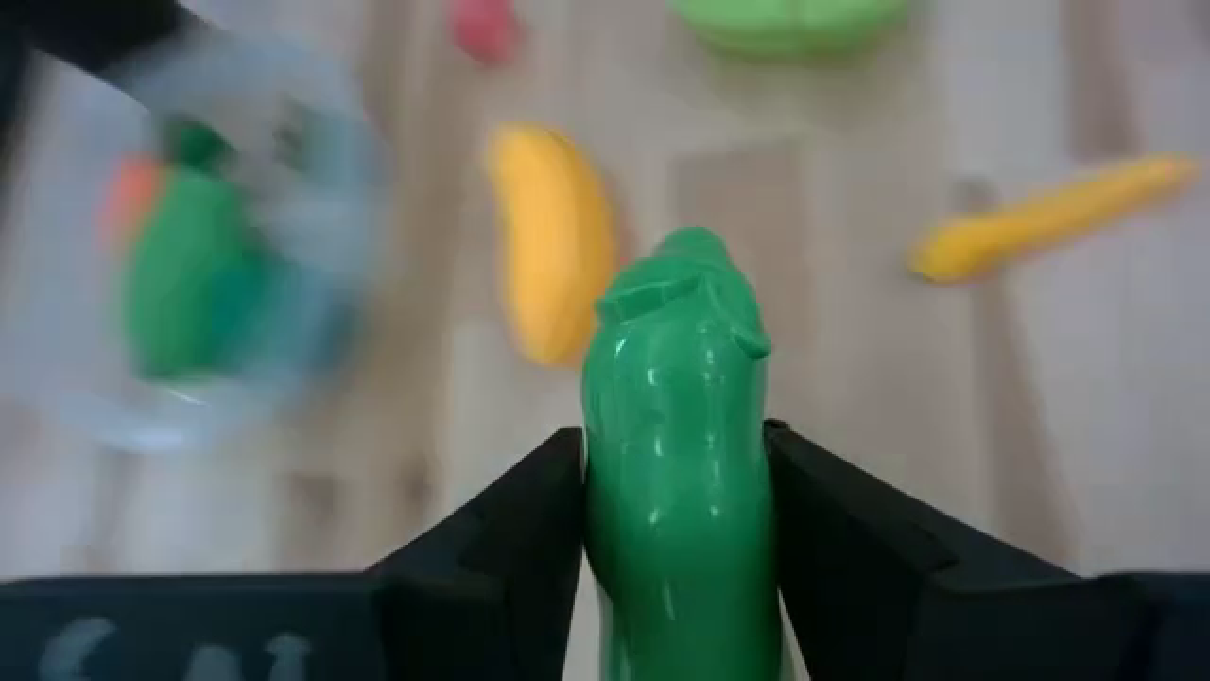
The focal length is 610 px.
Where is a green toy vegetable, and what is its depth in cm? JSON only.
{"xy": [675, 436], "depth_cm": 8.3}
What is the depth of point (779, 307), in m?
0.19
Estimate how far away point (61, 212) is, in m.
0.38
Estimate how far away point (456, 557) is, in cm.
6.2
